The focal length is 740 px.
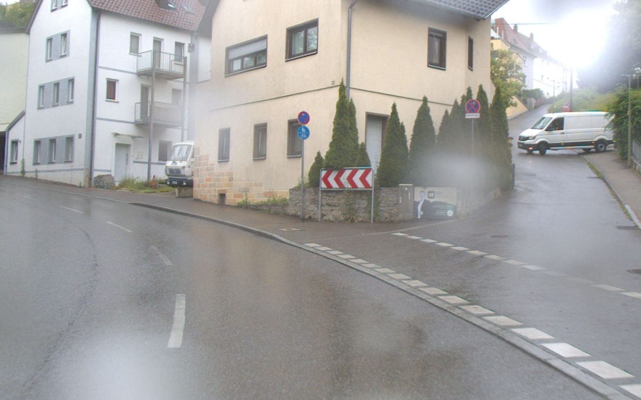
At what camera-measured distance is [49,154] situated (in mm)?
41324

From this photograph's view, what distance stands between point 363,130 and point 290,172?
316cm

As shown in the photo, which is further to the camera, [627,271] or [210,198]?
[210,198]

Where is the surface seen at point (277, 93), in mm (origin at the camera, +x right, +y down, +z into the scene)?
(-1507, -3604, 26124)

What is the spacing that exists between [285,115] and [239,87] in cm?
337

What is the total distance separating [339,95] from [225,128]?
7319 millimetres

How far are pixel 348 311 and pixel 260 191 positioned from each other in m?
18.8

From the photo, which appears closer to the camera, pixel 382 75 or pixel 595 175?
pixel 382 75

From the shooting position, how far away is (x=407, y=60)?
2502cm

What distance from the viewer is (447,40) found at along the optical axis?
2621cm

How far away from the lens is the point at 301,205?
23.4 m

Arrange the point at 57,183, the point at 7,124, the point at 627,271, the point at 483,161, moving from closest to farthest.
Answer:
the point at 627,271 → the point at 483,161 → the point at 57,183 → the point at 7,124

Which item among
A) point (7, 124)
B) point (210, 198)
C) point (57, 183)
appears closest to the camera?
point (210, 198)

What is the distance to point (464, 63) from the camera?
1054 inches

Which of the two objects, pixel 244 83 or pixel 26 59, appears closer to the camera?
pixel 244 83

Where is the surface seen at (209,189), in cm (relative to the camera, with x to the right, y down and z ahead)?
(-447, -42, 3010)

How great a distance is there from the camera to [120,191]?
35649 millimetres

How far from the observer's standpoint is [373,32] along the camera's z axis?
79.2ft

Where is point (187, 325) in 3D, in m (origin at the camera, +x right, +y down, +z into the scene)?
(-1.38, 1.24, 7.81)

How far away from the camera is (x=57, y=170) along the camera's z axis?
133ft

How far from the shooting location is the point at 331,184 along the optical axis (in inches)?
858

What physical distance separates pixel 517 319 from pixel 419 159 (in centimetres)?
1310

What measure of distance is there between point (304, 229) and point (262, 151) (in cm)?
929
